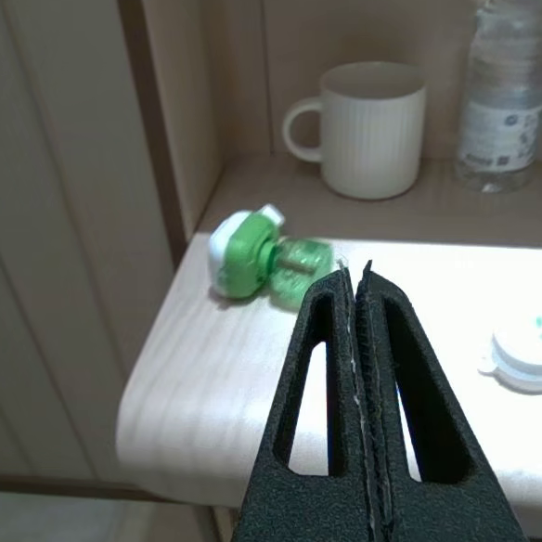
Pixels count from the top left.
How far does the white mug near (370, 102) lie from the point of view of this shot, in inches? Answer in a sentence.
From where the picture was taken, the white mug near (370, 102) is about 19.1 in away.

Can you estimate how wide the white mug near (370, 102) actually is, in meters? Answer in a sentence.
The span of the white mug near (370, 102) from edge to edge is 0.122 m.

